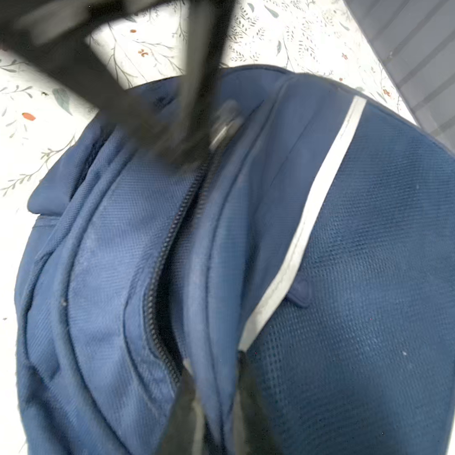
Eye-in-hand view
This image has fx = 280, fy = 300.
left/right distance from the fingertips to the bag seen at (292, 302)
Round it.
3 centimetres right.
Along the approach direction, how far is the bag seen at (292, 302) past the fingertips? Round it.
3 centimetres.
